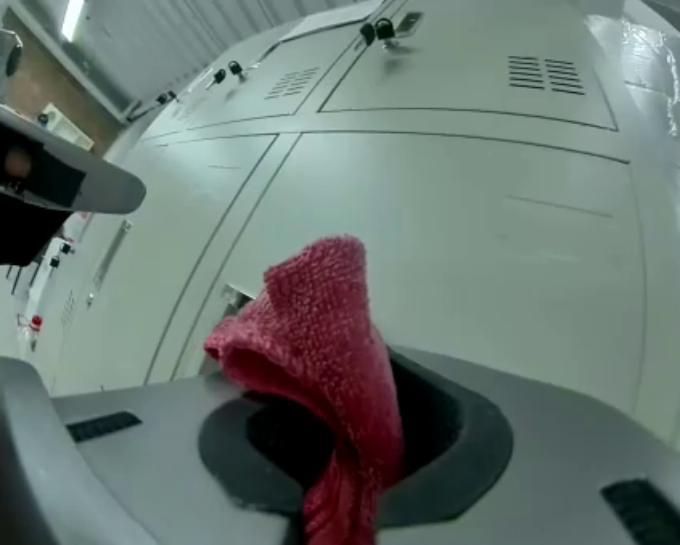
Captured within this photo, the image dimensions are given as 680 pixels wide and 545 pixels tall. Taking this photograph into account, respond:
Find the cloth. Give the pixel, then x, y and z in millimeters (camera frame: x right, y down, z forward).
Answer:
[319, 368], at (-6, 27, 69)

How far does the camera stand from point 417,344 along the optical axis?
11.0 centimetres

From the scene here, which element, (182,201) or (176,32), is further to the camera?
(176,32)

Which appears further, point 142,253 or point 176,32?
point 176,32

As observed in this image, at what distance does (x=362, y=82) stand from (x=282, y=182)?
0.14m

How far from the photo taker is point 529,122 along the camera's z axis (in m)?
0.12

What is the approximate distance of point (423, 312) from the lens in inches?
4.49

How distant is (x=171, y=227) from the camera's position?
22.8cm

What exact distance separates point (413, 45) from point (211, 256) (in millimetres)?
306

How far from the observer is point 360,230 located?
0.14m

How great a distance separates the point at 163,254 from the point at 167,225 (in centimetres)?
3.7

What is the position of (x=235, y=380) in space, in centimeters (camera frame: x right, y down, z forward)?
(-3.3, 3.5, 7.5)

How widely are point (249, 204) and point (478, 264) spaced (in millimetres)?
171

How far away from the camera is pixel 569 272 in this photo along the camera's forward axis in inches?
3.52

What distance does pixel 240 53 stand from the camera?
448 mm

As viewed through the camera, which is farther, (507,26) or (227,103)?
(227,103)

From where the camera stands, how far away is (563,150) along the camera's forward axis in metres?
0.10

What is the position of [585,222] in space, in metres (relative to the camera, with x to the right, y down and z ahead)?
(0.130, -0.021, 0.090)
